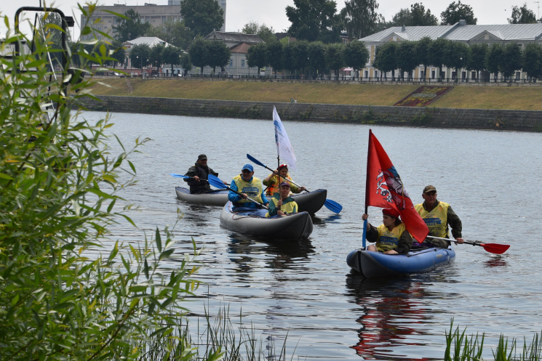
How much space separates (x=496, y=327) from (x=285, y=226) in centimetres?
724

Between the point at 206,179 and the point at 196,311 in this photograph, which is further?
the point at 206,179

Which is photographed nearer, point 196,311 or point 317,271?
point 196,311

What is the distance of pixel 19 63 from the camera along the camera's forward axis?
15.9 feet

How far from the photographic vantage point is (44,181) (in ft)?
14.9

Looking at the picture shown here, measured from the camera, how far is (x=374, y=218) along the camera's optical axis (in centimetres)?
2306

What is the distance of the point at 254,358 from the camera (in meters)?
8.68

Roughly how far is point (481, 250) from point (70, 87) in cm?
1451

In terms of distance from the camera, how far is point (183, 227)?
1992 cm

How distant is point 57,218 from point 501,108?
75993 millimetres

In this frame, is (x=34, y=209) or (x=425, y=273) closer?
(x=34, y=209)

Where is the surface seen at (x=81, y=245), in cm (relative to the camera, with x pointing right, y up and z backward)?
(-120, -41, -504)

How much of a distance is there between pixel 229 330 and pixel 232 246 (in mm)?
8293

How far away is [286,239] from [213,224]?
3.34m

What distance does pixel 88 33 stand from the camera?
4687mm

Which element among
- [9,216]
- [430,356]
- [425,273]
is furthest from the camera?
[425,273]

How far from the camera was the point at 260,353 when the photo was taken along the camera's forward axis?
28.9 ft

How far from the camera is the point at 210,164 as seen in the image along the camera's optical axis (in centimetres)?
3984

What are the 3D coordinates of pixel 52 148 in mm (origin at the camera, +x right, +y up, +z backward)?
(-1258, 185, -4596)

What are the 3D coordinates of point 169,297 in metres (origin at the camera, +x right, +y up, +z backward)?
(-0.60, -0.70, -4.72)

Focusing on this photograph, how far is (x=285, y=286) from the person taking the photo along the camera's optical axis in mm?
13373

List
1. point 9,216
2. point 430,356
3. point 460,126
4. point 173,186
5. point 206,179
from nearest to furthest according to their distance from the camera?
point 9,216, point 430,356, point 206,179, point 173,186, point 460,126

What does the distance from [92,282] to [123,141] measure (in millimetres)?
43437
